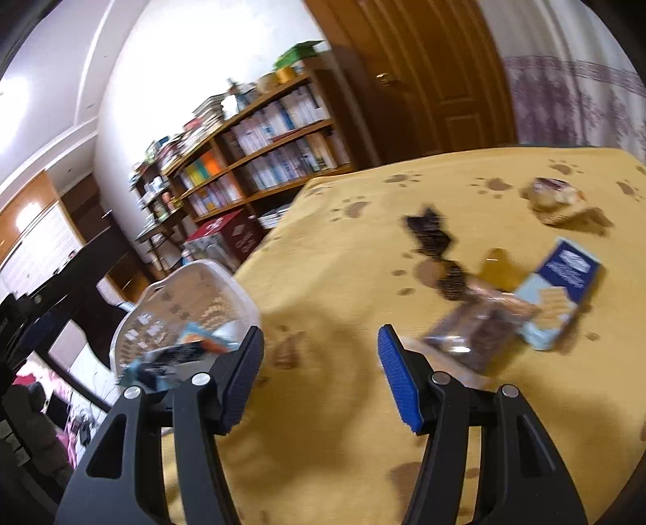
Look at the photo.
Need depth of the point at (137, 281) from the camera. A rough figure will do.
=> 333 centimetres.
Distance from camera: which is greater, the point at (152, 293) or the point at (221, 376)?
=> The point at (152, 293).
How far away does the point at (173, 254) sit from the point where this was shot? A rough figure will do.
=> 299 centimetres.
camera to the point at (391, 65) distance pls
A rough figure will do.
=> 90 centimetres.
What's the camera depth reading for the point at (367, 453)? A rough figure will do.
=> 13 centimetres.
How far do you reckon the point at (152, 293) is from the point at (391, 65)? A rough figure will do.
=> 133 centimetres.
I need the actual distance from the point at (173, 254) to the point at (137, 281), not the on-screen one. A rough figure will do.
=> 117 centimetres.
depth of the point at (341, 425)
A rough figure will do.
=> 16 centimetres.
